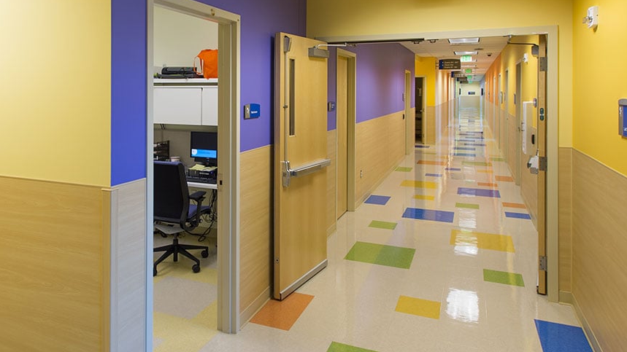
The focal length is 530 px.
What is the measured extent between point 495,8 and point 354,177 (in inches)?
135

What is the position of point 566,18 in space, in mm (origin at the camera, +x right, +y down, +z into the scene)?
(1845, -1158, 4141)

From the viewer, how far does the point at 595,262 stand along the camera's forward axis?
3.46 metres

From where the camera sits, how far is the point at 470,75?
2947cm

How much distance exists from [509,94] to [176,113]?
7.90 metres

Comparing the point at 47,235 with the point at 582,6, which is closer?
the point at 47,235

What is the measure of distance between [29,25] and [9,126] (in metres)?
0.47

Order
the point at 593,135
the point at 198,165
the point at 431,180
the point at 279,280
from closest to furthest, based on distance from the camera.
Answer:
1. the point at 593,135
2. the point at 279,280
3. the point at 198,165
4. the point at 431,180

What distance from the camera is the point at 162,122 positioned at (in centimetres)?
532

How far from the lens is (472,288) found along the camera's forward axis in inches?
178

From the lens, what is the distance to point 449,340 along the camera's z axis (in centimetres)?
353

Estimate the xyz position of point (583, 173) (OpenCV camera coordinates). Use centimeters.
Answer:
(179, -2, 377)

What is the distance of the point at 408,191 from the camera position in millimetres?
9022

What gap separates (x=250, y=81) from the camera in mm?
3599

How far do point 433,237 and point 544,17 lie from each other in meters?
2.70

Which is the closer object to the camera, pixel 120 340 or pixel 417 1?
pixel 120 340

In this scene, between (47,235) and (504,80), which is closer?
(47,235)

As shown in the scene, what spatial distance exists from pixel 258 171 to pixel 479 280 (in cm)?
224

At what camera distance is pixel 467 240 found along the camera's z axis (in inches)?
236

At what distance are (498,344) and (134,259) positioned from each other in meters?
2.41

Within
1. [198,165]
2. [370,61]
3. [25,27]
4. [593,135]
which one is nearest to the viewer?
[25,27]

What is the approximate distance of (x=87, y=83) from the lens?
2153 mm

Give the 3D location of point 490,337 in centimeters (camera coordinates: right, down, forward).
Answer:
(115, 106, 360)
